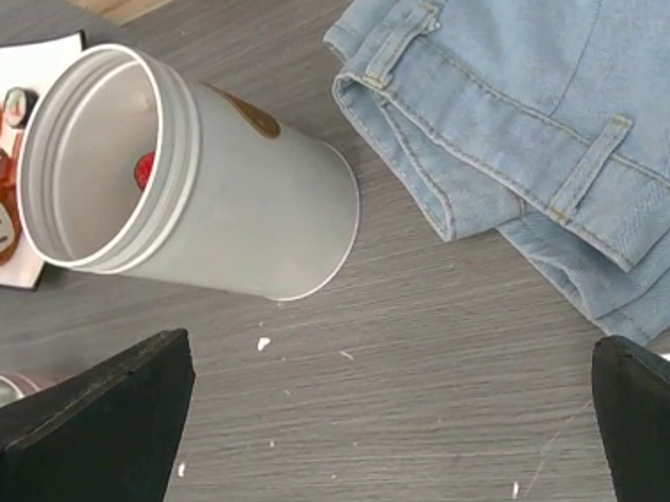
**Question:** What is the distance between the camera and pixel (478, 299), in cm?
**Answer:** About 36.8 cm

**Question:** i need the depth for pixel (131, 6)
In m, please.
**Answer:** About 0.560 m

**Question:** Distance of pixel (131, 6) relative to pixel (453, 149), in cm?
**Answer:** About 33.0 cm

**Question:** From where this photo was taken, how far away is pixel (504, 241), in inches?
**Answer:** About 14.4 in

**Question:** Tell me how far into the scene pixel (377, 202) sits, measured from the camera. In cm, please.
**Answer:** About 41.5 cm

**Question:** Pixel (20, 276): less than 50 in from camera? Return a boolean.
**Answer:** True

